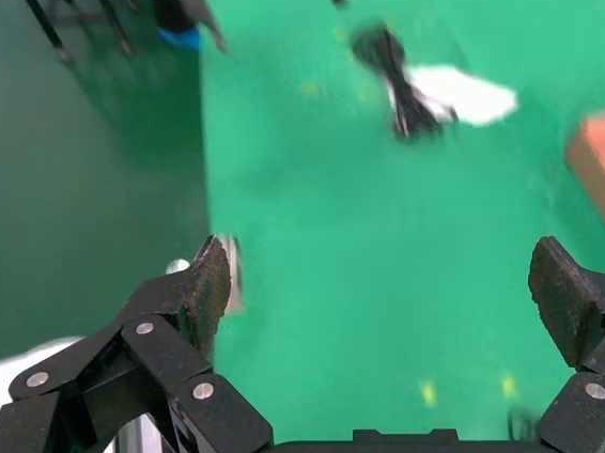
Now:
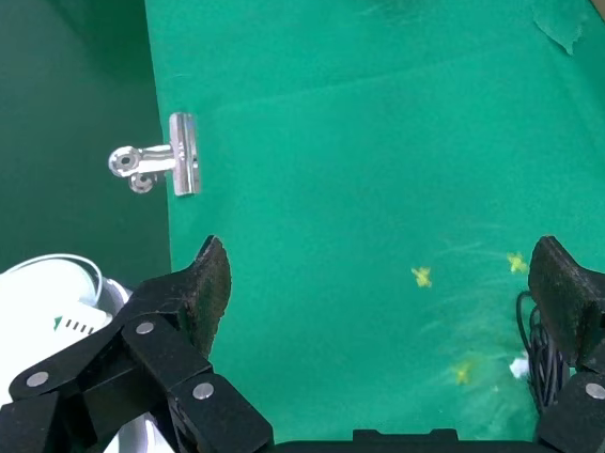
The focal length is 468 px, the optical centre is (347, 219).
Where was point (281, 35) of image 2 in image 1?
[318, 178]
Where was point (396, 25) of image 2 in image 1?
[411, 175]
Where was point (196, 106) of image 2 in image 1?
[243, 231]
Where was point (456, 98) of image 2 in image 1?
[460, 241]
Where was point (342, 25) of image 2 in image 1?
[368, 173]
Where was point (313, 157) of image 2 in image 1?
[340, 283]
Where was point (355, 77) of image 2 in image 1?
[377, 217]
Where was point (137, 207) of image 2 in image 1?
hidden
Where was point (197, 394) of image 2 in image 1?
on the gripper
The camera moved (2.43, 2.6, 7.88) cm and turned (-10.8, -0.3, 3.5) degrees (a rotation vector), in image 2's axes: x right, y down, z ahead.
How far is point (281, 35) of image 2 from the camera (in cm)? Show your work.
Same point in image 1: (318, 178)
Lens distortion: small
Without the rotation = (318, 178) rotated by (10.8, 0.3, -3.5) degrees = (314, 88)
Parallax in y = 88 - 35 = 53 px
Pixels from centre = 88 - 219 = -131 px
Depth = (focal length * move down - pixels from centre * move ahead) / parallax = (468 * 2.6 - (-131) * 7.88) / 53 = (1216.8 - (-1032.28)) / 53 = 2249.08 / 53 = 42.4 cm
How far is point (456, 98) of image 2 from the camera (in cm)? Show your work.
Same point in image 1: (460, 241)
Lens distortion: small
Without the rotation = (460, 241) rotated by (10.8, 0.3, -3.5) degrees = (462, 145)
Parallax in y = 145 - 98 = 47 px
Pixels from centre = 145 - 219 = -74 px
Depth = (focal length * move down - pixels from centre * move ahead) / parallax = (468 * 2.6 - (-74) * 7.88) / 47 = (1216.8 - (-583.12)) / 47 = 1799.92 / 47 = 38.3 cm
